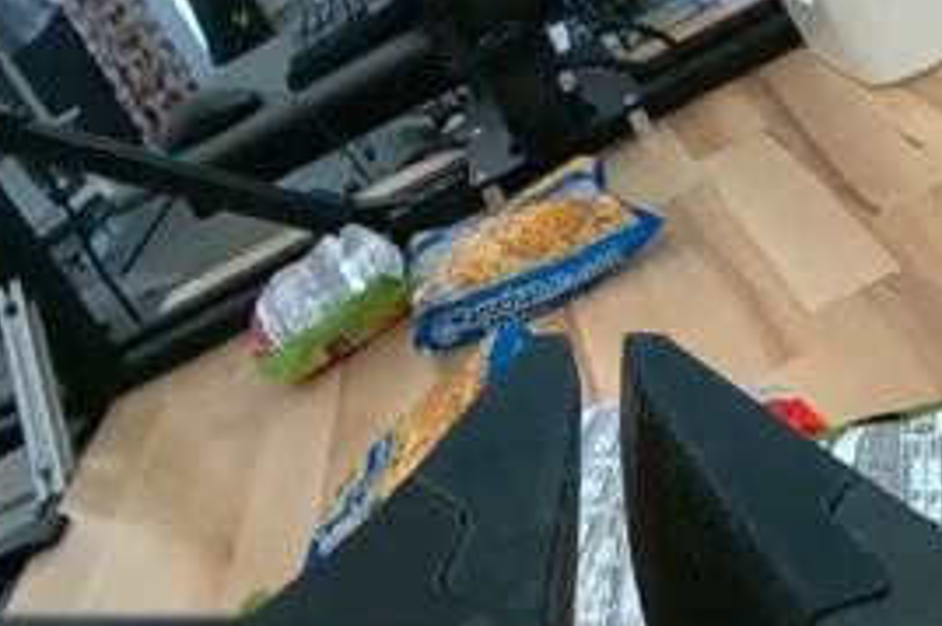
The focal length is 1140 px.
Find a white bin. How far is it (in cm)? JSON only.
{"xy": [894, 1], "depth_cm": 59.6}
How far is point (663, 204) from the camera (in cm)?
62.8
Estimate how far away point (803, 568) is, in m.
0.07
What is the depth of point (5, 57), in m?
3.90
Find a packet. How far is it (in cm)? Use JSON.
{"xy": [495, 267], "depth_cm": 60.3}
